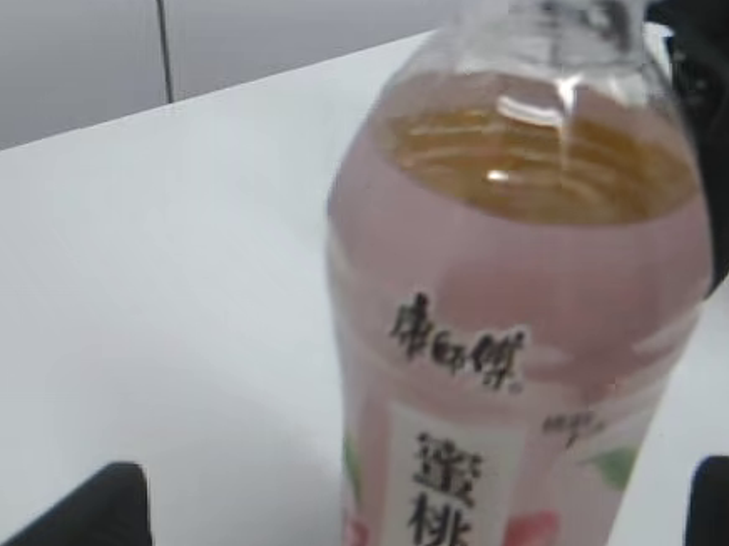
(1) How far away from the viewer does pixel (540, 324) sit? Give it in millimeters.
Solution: 106 mm
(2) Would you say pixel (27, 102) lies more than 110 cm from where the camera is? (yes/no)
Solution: no
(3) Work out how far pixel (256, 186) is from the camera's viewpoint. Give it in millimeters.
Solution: 419 mm
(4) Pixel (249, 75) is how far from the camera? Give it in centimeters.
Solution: 63.7 cm
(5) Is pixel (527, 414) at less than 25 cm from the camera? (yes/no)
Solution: yes
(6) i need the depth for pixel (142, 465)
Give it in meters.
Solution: 0.272 m
